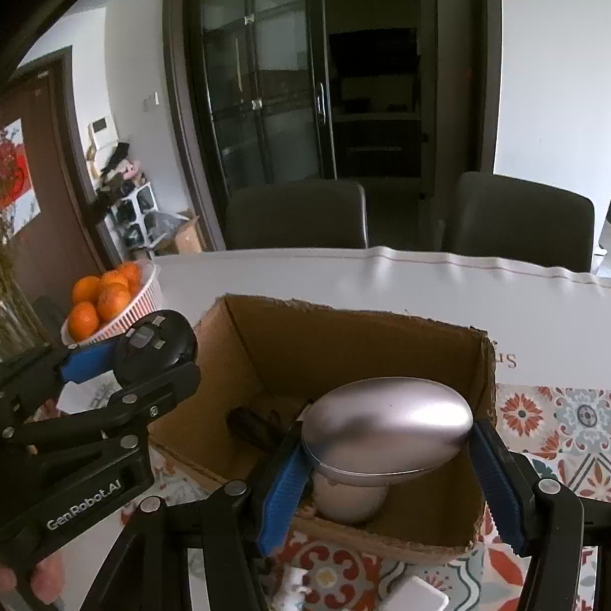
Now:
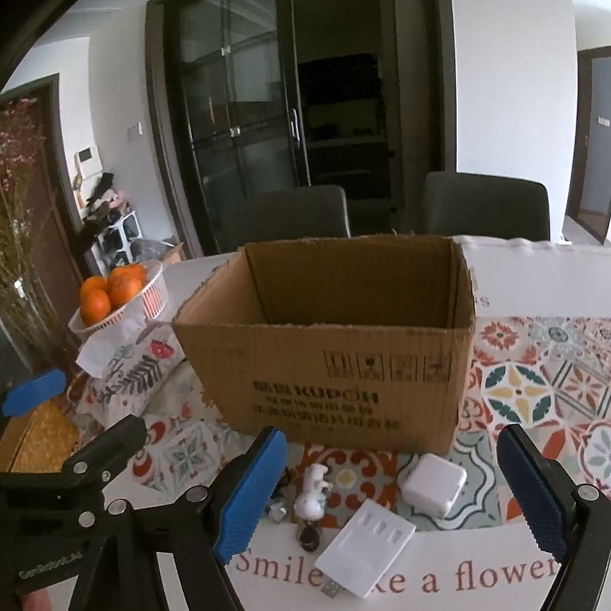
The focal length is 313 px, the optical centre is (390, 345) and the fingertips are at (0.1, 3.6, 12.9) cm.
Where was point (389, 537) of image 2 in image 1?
out of view
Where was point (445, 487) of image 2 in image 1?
out of view
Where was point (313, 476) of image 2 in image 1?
[291, 578]
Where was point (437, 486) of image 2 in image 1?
out of view
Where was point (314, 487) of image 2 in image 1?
[292, 590]
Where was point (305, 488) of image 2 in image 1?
[283, 588]
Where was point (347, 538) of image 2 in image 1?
out of view
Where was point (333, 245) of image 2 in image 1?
[330, 315]
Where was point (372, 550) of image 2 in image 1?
out of view
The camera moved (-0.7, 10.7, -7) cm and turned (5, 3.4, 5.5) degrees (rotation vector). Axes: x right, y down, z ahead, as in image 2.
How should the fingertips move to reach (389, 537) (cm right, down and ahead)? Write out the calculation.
Same point in image 1: out of view, so can't triangulate
Depth by eye ≈ 20.8 cm
Right of the camera ≈ -0.1 cm
Down from the camera ≈ 14.8 cm
Offset = (right, down, depth) - fingertips = (-0.1, 14.8, 20.8) - (0.1, 3.6, 12.9) = (-0.2, 11.2, 7.9) cm
Between the fingers? no
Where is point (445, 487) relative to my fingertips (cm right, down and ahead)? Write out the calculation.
Same point in image 1: out of view, so can't triangulate
Depth by eye ≈ 22.7 cm
Right of the camera ≈ 4.3 cm
Down from the camera ≈ 11.3 cm
Offset = (right, down, depth) - fingertips = (4.3, 11.3, 22.7) - (0.1, 3.6, 12.9) = (4.2, 7.7, 9.8) cm
Between the fingers? no
